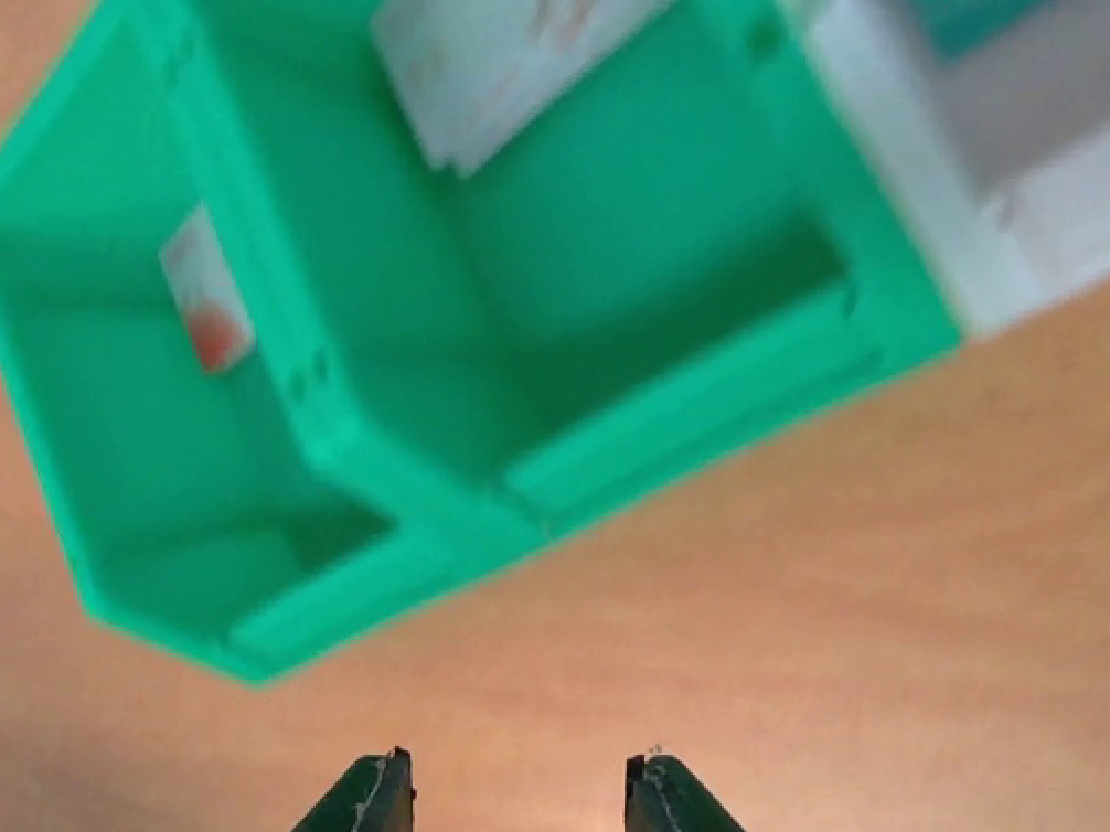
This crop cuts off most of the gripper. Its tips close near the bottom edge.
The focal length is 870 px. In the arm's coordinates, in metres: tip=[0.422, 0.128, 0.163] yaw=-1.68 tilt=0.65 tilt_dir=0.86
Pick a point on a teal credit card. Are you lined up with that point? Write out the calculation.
Teal credit card: at (967, 7)
Going straight down, the gripper lands at: (834, 576)
Gap right in the image ≈ 0.027 m
Gap up in the image ≈ 0.131 m
Image right, in the arm's axes = (cos(yaw), sin(yaw)) = (cos(-1.68), sin(-1.68)) = (-0.109, -0.994)
Image up, in the arm's axes = (-sin(yaw), cos(yaw)) = (0.994, -0.109)
Move = gap right · image right + gap up · image up = 0.027 · (-0.109, -0.994) + 0.131 · (0.994, -0.109) = (0.127, -0.041) m
Goal = tip + move = (0.422, 0.128) + (0.127, -0.041) = (0.549, 0.087) m
Length of the move = √(0.127² + (-0.041)²) = 0.133 m
Lined up (within 0.02 m)? 0.133 ≥ 0.02, so no
